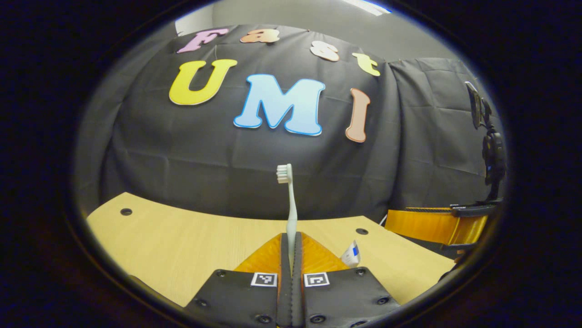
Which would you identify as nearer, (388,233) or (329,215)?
(388,233)

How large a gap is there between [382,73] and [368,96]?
40.5 centimetres

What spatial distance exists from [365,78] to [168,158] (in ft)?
4.42

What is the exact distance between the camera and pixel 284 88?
0.66 meters

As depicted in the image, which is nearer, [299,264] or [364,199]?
[299,264]

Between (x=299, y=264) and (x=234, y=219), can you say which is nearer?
(x=299, y=264)

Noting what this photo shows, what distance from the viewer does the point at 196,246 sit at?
295 millimetres

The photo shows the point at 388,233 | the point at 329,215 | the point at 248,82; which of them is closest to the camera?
the point at 388,233

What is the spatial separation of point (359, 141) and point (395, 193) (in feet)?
1.65

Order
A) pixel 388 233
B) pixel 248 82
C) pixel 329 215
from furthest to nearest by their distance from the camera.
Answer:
1. pixel 329 215
2. pixel 248 82
3. pixel 388 233

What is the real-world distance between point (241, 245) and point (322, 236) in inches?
11.84

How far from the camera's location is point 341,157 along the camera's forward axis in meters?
0.75

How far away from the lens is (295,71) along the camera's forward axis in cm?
66.9

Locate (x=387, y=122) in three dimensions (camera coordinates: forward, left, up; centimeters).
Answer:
(80.3, -67.5, 35.9)

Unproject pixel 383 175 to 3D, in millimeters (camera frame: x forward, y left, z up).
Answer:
(828, -619, -58)

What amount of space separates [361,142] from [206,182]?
34.49 inches

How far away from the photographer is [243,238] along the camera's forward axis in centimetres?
41.1

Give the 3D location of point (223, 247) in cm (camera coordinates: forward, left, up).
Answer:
(33.2, 19.8, -26.4)

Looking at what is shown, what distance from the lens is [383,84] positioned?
0.78m

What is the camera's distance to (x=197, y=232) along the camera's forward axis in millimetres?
364

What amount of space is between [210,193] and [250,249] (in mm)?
391

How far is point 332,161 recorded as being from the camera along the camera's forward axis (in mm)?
743

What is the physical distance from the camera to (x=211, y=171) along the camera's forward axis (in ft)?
2.00
